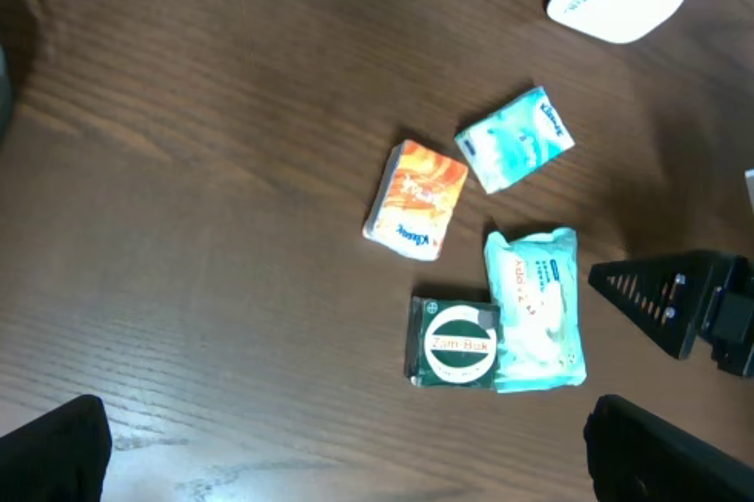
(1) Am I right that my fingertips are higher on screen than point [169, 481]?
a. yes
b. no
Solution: a
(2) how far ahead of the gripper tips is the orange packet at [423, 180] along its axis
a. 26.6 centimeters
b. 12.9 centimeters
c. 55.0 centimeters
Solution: a
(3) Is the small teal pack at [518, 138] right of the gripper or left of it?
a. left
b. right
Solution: b
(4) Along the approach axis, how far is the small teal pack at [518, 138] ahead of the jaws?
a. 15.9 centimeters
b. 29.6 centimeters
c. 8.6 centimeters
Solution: b
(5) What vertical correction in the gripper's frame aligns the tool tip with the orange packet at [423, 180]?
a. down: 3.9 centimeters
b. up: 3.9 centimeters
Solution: a
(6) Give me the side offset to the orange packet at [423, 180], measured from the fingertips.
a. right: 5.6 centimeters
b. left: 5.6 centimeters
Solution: a
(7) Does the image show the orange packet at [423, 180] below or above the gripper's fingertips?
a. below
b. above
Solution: b
